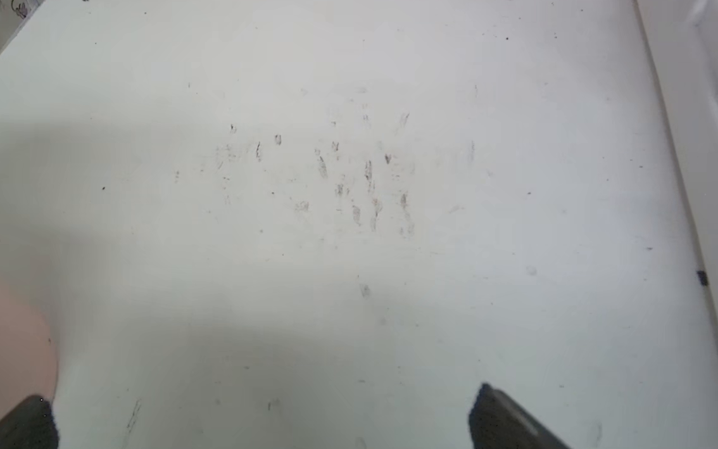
Prompt: How do the point at <323, 415> and the point at <456, 135> compare, which is closer to the camera?
Response: The point at <323, 415>.

Prompt: What is the direct line distance between the point at <445, 317> and the point at <456, 135>? Round it.
Response: 11 centimetres.

Prompt: hey which is further back, the point at <497, 445> or the point at <70, 146>
Response: The point at <70, 146>.

Prompt: Estimate depth: the point at <445, 317>. Round it.
Response: 20 centimetres.

Prompt: need distance the point at <323, 415> to the point at <497, 445>
Round it.
Response: 9 centimetres.

Prompt: Measure the point at <70, 146> to the point at <153, 253>, straight line. Round it.
Response: 10 centimetres.

